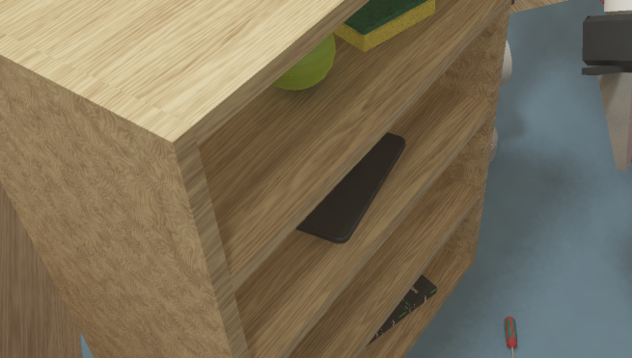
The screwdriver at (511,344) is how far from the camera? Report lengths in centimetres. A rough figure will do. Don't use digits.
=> Eighty-seven centimetres.
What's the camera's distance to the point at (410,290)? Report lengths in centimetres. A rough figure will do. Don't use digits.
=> Ninety-two centimetres.
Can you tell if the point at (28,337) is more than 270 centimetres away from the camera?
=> No.
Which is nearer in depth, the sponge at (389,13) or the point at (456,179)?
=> The sponge at (389,13).
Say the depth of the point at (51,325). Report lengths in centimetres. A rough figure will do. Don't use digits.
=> One hundred forty-one centimetres.
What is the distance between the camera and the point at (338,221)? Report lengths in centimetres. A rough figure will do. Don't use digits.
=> Sixty-six centimetres.
